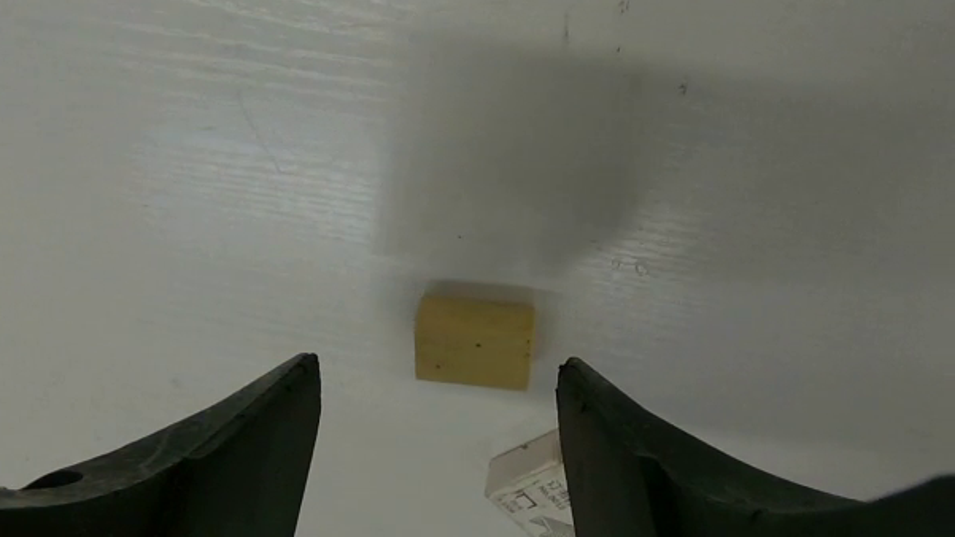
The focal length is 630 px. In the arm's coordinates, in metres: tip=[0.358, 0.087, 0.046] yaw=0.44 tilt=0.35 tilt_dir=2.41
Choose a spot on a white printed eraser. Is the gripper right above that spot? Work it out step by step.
White printed eraser: pixel (534, 499)
Where the gripper would land: (450, 322)
Offset right in the image: about 0.027 m
Offset up in the image: about -0.063 m
Image right, in the arm's axes = (cos(yaw), sin(yaw)) = (cos(0.44), sin(0.44)) = (0.905, 0.426)
Image up, in the arm's axes = (-sin(yaw), cos(yaw)) = (-0.426, 0.905)
Move = offset right * image right + offset up * image up = 0.027 * (0.905, 0.426) + (-0.063) * (-0.426, 0.905) = (0.051, -0.046) m
New position = tip + move = (0.358, 0.087) + (0.051, -0.046) = (0.409, 0.041) m
Length of the move = sqrt(0.051^2 + (-0.046)^2) = 0.069 m
Lined up (within 0.02 m)? 0.069 >= 0.02, so no
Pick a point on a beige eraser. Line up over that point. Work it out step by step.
Beige eraser: pixel (479, 339)
Where the gripper would land: (450, 322)
Offset right in the image: about 0.008 m
Offset up in the image: about -0.004 m
Image right, in the arm's axes = (cos(yaw), sin(yaw)) = (cos(0.44), sin(0.44)) = (0.905, 0.426)
Image up, in the arm's axes = (-sin(yaw), cos(yaw)) = (-0.426, 0.905)
Move = offset right * image right + offset up * image up = 0.008 * (0.905, 0.426) + (-0.004) * (-0.426, 0.905) = (0.009, 0.000) m
New position = tip + move = (0.358, 0.087) + (0.009, 0.000) = (0.367, 0.087) m
Length of the move = sqrt(0.009^2 + 0.000^2) = 0.009 m
Already lined up (within 0.02 m)? 0.009 < 0.02, so yes
